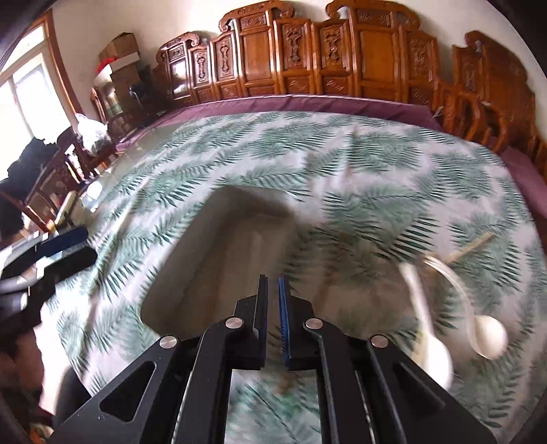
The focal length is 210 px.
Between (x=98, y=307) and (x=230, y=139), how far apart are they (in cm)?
47.7

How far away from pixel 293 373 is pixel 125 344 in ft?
0.74

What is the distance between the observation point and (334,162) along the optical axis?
36.5cm

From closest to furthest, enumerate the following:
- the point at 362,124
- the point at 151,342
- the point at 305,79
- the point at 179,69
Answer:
the point at 151,342 → the point at 362,124 → the point at 305,79 → the point at 179,69

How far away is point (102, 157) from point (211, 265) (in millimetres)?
1777

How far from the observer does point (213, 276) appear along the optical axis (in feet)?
0.84

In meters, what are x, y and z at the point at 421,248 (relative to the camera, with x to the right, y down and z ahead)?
(0.196, 0.023, 0.226)

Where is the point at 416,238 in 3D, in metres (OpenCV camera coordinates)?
(0.195, 0.011, 0.236)

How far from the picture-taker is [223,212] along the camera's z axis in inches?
11.79

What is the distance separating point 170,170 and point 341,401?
1.758ft

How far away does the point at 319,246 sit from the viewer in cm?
26.0

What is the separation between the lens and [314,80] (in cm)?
95.3

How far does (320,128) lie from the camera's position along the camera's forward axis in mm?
461

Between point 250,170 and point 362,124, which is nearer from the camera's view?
point 250,170

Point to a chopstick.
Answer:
[475, 244]

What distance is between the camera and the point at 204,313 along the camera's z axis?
0.23 m

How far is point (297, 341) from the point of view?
0.07 m

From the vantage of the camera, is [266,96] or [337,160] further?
[266,96]
